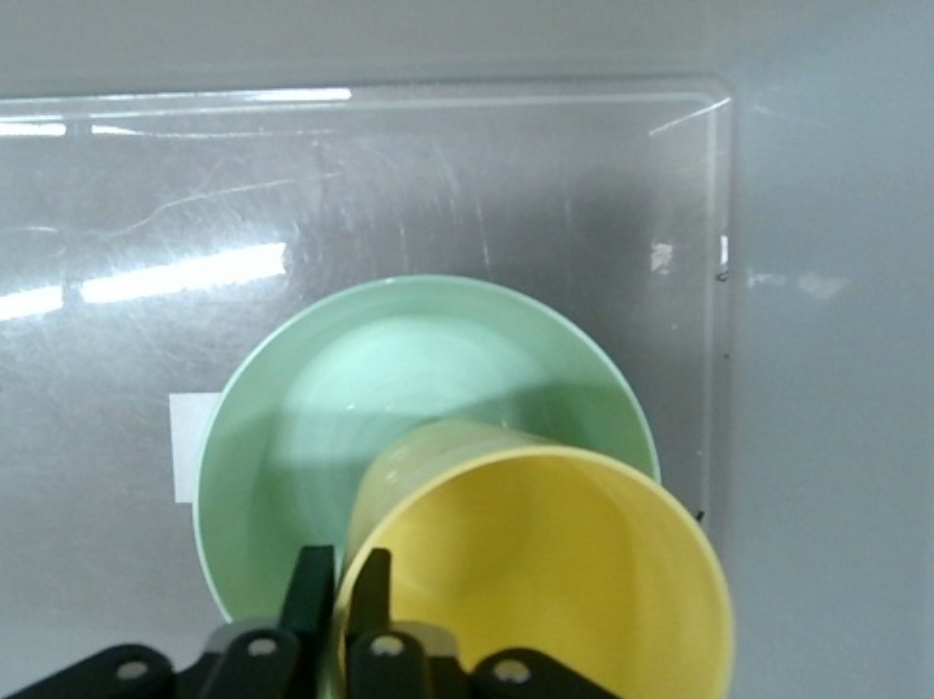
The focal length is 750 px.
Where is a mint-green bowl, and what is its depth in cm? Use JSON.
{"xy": [386, 359], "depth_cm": 22.4}
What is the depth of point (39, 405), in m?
0.239
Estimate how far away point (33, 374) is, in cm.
23.8
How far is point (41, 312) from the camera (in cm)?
23.6
